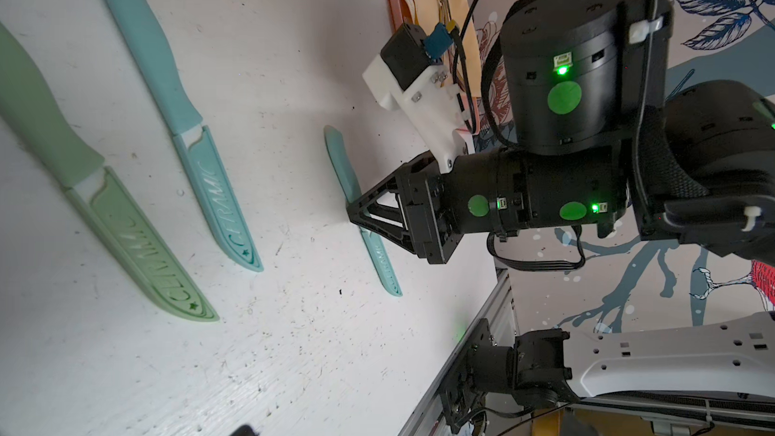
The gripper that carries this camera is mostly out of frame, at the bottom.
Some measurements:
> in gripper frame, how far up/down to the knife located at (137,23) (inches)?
The up/down move of the end effector in its own frame that lines it up with the knife located at (137,23) is 4.5 in up.
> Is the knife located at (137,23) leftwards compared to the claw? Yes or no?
Yes
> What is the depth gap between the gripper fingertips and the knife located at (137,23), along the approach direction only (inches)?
Depth-wise, along the approach, the knife located at (137,23) lies in front of the fingers by 5.2 in.
